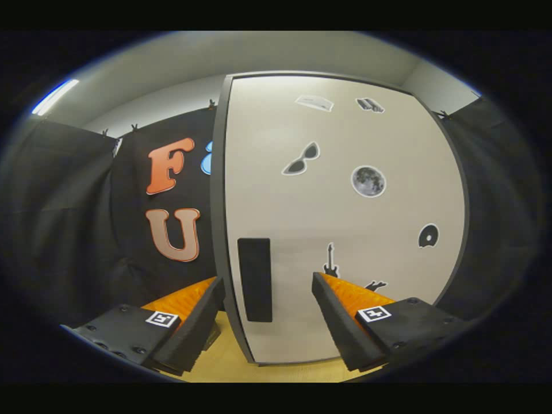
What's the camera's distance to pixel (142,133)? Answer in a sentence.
The depth is 42.2 inches.
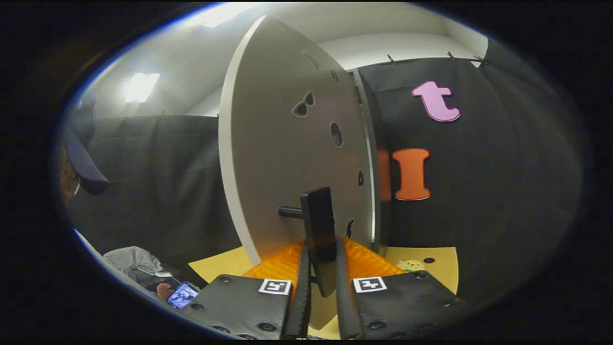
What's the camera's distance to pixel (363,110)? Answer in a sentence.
The depth is 12.3 inches.
